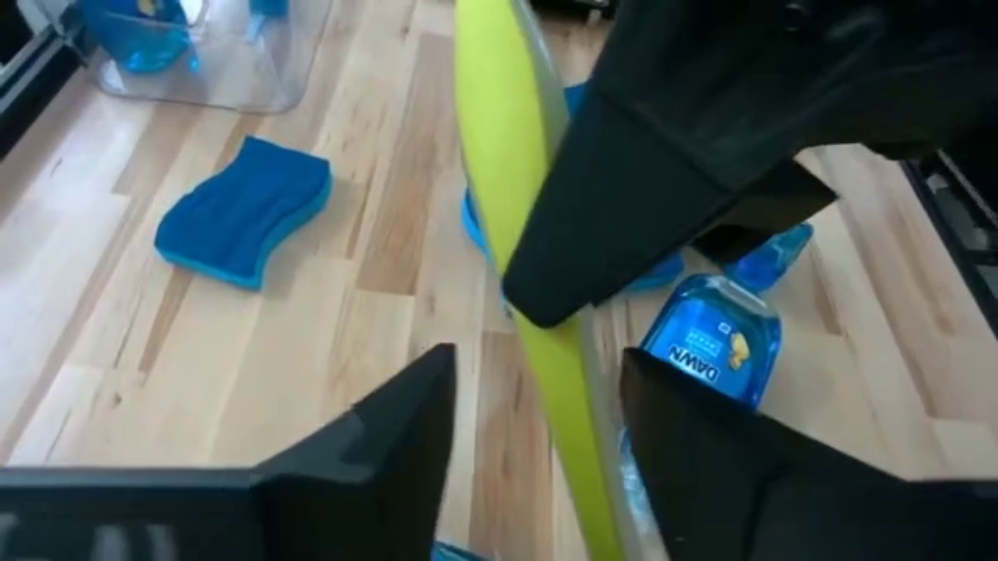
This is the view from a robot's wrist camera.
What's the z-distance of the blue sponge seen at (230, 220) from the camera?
318 millimeters.
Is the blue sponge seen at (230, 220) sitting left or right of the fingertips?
Left.
